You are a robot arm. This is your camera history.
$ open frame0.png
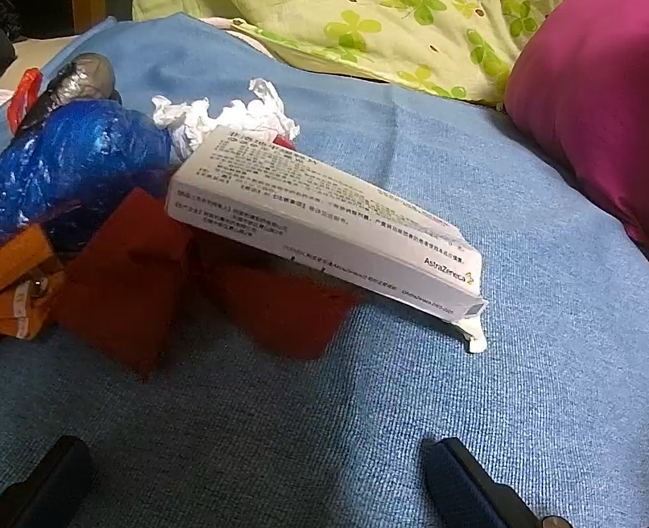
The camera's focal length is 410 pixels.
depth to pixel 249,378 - 11.9 cm
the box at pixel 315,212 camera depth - 12.3 cm
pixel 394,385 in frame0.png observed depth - 12.1 cm
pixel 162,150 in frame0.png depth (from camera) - 15.7 cm
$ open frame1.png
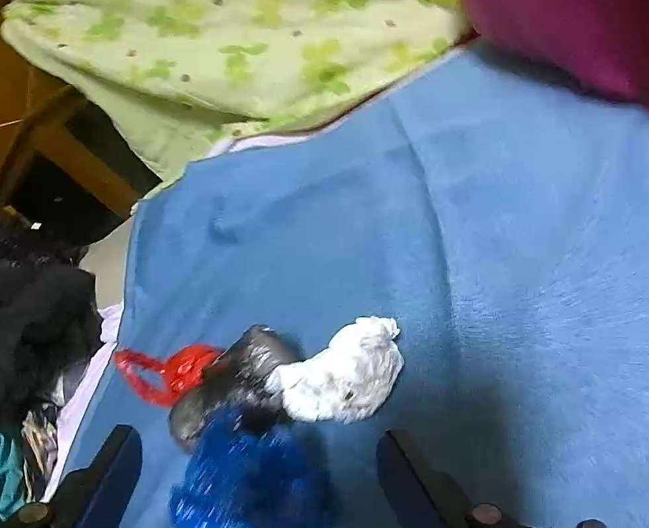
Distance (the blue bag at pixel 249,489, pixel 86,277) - 72.8 cm
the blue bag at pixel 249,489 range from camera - 17.3 cm
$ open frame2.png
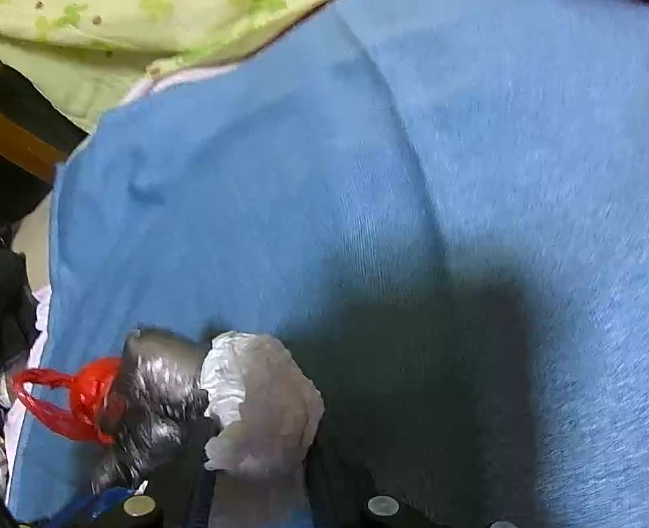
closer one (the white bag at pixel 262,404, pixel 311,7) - the white bag at pixel 262,404
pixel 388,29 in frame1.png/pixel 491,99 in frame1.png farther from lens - pixel 388,29 in frame1.png
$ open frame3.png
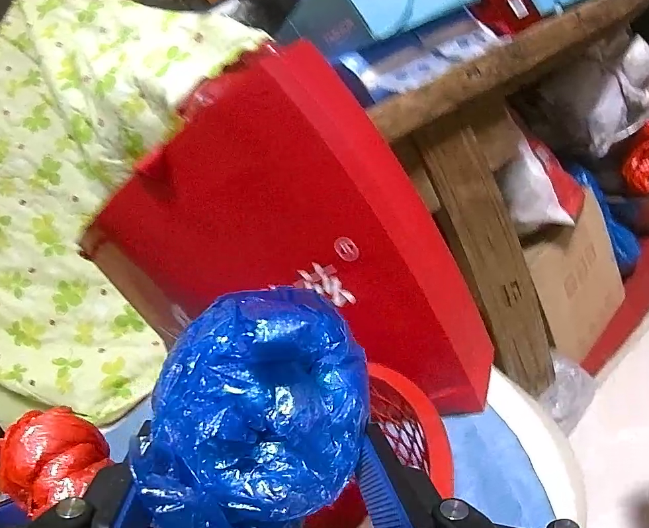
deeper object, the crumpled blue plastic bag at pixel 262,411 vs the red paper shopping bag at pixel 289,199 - the red paper shopping bag
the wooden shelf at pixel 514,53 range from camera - 50.8 cm
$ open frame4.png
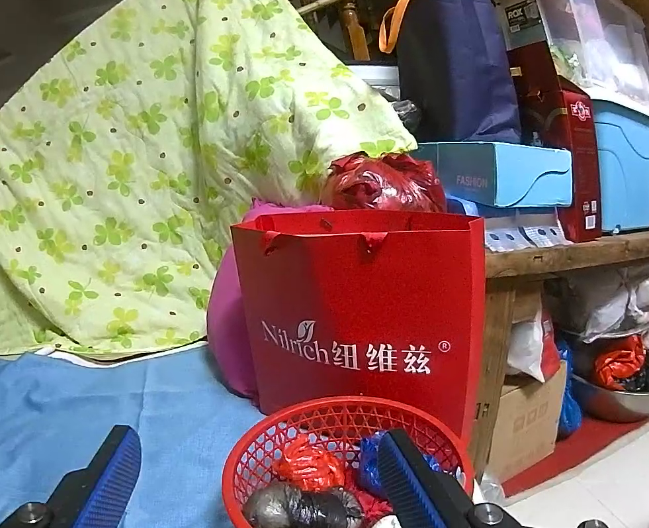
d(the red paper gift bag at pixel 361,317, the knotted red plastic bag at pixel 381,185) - 26.1 cm
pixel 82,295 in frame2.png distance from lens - 43.8 cm
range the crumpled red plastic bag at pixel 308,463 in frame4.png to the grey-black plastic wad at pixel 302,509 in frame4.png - 7.9 cm
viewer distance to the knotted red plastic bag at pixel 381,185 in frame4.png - 64.5 cm
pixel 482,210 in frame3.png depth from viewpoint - 54.9 cm
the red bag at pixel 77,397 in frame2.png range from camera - 22.6 cm
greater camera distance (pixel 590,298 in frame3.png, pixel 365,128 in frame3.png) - pixel 590,298 in frame3.png
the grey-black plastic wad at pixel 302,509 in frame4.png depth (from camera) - 31.1 cm
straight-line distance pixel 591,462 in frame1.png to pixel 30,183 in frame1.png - 122.7 cm
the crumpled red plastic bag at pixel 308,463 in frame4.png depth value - 38.9 cm
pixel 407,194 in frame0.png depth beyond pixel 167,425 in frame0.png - 12.1 cm
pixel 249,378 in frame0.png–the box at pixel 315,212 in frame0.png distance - 5.4 cm
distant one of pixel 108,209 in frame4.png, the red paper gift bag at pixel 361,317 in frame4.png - pixel 108,209 in frame4.png
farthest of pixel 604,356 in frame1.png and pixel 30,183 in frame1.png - pixel 30,183 in frame1.png
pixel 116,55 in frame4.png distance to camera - 113.2 cm
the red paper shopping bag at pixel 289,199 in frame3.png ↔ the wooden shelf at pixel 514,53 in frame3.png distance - 48.5 cm
